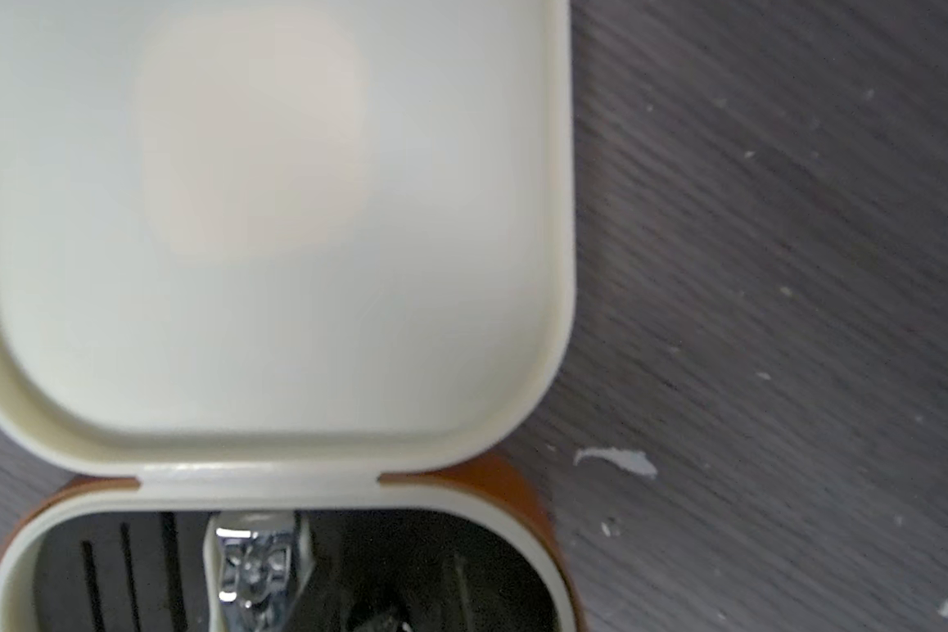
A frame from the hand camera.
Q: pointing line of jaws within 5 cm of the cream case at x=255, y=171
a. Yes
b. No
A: b
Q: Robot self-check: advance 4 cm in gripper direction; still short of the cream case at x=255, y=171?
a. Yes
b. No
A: b
